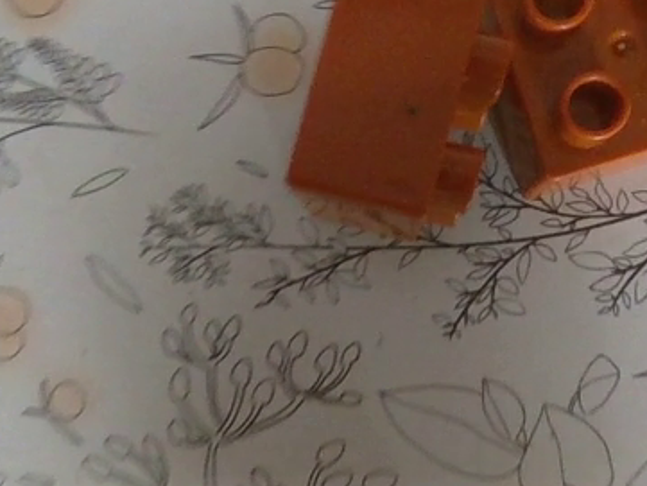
What's the depth of the bricks at (x=621, y=54) in this frame in cm? No need to be exact. Tell me briefly.
Answer:
Around 10 centimeters.
What's the depth of the surface at (x=267, y=386) in this frame in cm? No need to be exact. Tell me briefly.
Answer:
Around 12 centimeters.
What's the depth of the surface at (x=260, y=58) in this frame in cm? No need to be exact. Tell me briefly.
Answer:
Around 13 centimeters.
What's the depth of the surface at (x=61, y=22) in this frame in cm? No need to be exact. Tell me briefly.
Answer:
Around 13 centimeters.
What's the depth of the surface at (x=431, y=230) in this frame in cm? No need to be exact. Tell me briefly.
Answer:
Around 12 centimeters.
What's the depth of the surface at (x=203, y=6) in this frame in cm? No need to be exact. Tell me briefly.
Answer:
Around 13 centimeters.
What's the z-distance of the surface at (x=248, y=433) from the camera in cm? No need to be exact. Tell me briefly.
Answer:
Somewhere near 12 centimeters.
